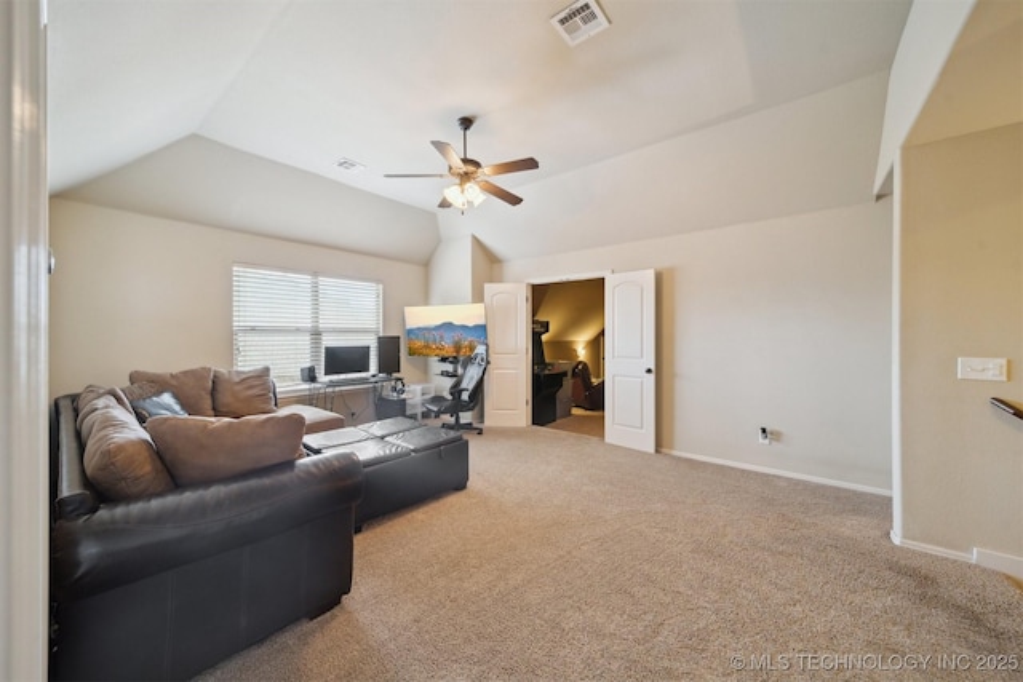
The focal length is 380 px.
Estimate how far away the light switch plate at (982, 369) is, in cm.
214.5
